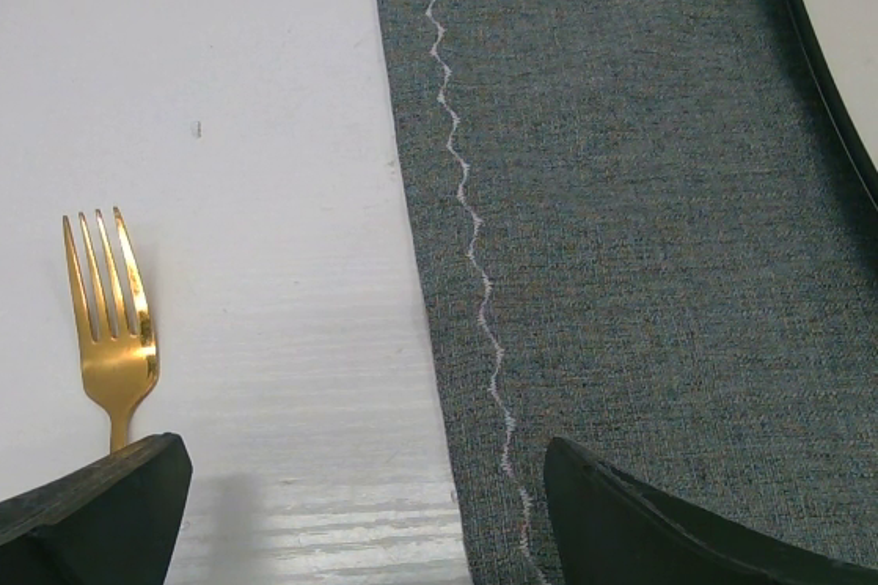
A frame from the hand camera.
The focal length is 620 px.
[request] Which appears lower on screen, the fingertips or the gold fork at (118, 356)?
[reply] The fingertips are lower in the 2D image.
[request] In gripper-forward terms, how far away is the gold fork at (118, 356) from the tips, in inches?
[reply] The gold fork at (118, 356): 1.7 inches.
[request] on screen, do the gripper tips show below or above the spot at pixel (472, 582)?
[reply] The gripper tips appear above the spot at pixel (472, 582) in the image.
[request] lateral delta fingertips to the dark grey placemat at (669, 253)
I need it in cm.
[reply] 9.7 centimeters right.
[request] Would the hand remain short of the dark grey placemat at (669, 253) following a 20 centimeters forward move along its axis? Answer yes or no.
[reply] No.
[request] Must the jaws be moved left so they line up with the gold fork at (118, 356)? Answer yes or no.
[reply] Yes.
